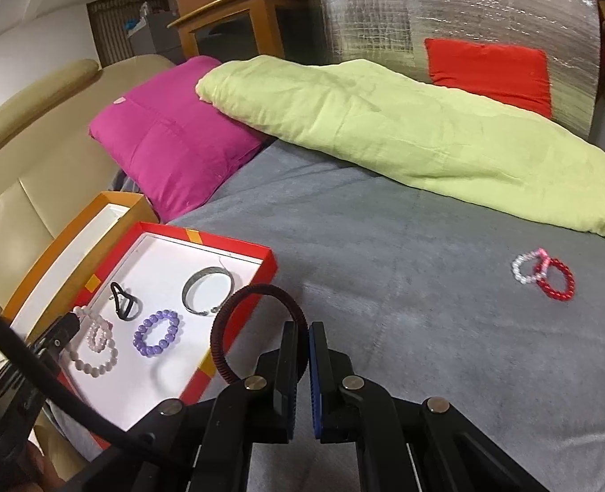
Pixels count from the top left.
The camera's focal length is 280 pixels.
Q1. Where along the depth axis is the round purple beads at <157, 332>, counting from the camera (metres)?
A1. 0.260 m

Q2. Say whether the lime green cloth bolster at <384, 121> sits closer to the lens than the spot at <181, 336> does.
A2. no

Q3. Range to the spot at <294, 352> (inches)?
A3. 3.8 in

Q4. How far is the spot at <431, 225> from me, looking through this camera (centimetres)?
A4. 31.9 cm

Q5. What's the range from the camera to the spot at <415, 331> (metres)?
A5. 0.226 m

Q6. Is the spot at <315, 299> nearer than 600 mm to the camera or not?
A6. yes

